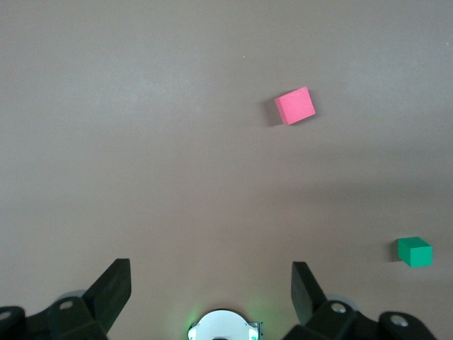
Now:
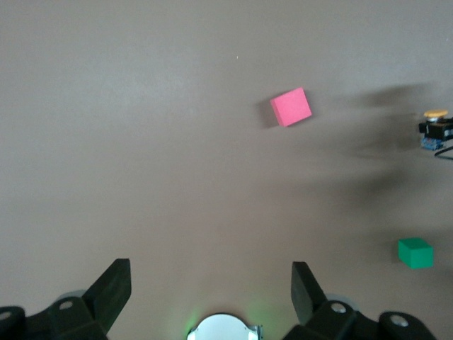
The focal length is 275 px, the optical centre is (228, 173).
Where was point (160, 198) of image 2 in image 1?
[164, 194]
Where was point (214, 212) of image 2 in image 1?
[217, 208]
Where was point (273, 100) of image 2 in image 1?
[278, 99]
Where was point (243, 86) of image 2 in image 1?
[248, 84]
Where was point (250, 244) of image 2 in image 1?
[252, 241]
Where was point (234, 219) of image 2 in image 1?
[237, 216]
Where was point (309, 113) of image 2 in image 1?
[313, 112]
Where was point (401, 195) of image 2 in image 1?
[402, 194]
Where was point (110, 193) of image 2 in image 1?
[115, 188]
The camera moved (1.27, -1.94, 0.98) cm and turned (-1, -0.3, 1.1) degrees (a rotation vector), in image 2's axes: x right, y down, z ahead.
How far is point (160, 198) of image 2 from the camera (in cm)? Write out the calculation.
In image 1: (164, 194)
Lens distortion: small
Without the rotation = (164, 194) rotated by (1, 0.3, -1.1) degrees = (166, 190)
Disparity in y = 190 − 198 = -8 px, too small to triangulate
Depth by eye ≈ 65.7 cm
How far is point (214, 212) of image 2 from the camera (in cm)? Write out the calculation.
In image 1: (217, 208)
Lens distortion: small
Without the rotation = (217, 208) rotated by (1, 0.3, -1.1) degrees = (219, 203)
Disparity in y = 203 − 212 = -9 px, too small to triangulate
Depth by eye ≈ 66.1 cm
